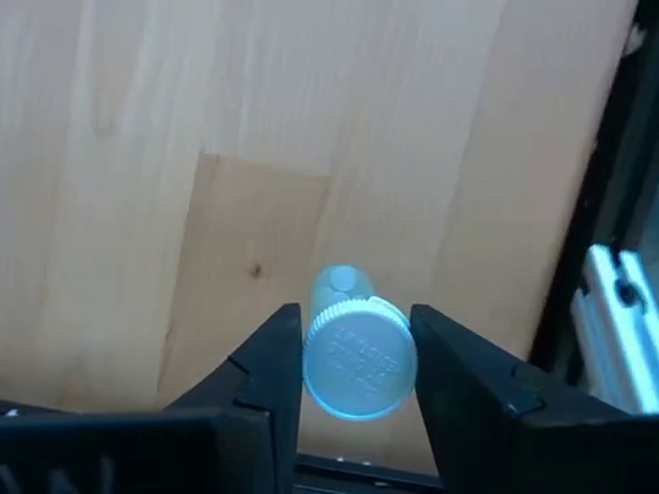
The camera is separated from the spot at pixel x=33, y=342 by 16.5 cm.
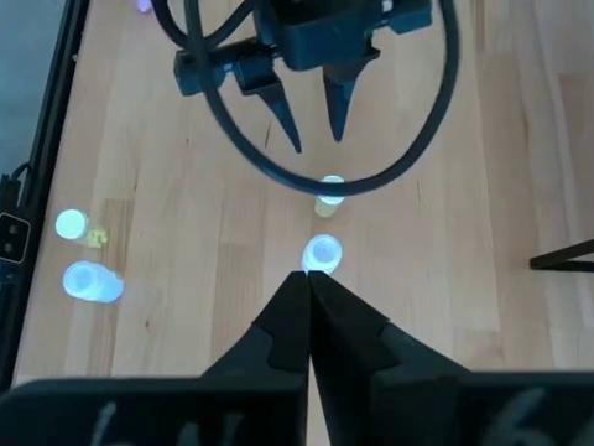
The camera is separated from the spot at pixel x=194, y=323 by 38.9 cm.
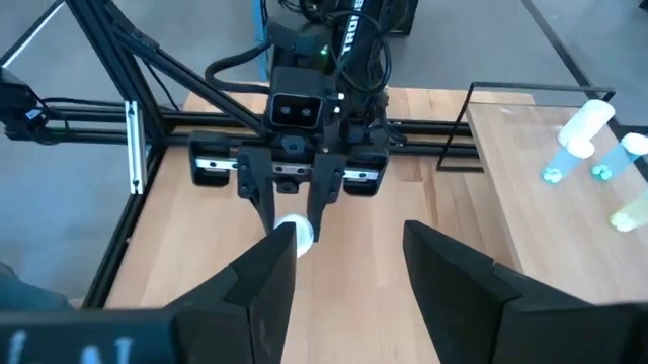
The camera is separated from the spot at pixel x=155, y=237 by 50.8 cm.
